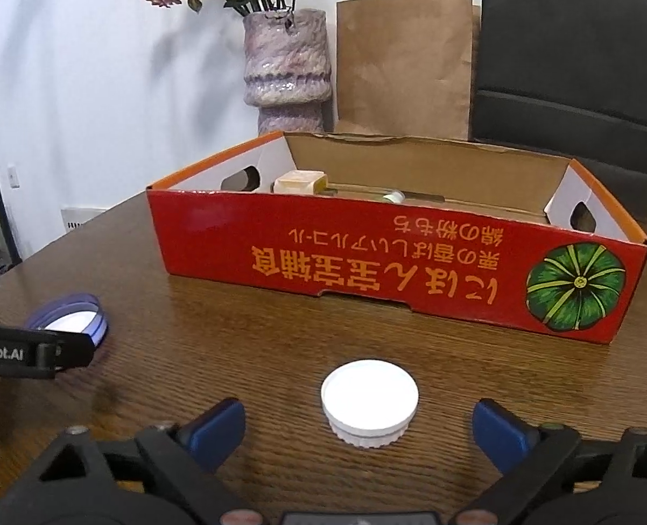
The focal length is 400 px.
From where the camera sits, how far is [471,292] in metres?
0.216

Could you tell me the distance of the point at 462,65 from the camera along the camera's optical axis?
0.471 metres

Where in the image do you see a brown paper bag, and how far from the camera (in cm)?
(404, 65), 50.1 cm

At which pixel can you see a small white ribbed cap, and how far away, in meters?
(370, 408), 0.154 meters

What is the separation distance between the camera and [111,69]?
2.590 feet

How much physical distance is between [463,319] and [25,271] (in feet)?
1.383

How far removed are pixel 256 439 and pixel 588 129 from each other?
19.06 inches

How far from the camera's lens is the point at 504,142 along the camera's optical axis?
1.469 feet

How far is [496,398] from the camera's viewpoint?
0.172 metres

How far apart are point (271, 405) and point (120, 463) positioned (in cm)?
10.7

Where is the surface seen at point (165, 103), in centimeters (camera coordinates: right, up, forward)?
(-34.4, 35.0, 77.2)

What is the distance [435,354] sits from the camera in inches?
8.04

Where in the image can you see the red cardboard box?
(397, 269)

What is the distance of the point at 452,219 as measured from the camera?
0.655ft

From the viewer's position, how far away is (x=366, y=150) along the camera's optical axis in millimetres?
430

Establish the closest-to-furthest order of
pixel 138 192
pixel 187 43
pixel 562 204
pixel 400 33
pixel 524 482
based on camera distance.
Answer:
pixel 524 482 < pixel 562 204 < pixel 400 33 < pixel 187 43 < pixel 138 192

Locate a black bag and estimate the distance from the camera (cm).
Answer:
(576,65), 36.8 cm

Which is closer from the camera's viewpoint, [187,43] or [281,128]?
[281,128]

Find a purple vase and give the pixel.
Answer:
[286, 70]

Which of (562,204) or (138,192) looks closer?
(562,204)

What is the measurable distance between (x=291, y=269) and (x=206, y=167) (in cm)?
14.1

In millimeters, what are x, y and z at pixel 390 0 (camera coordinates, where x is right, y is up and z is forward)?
(84, 380, 478)
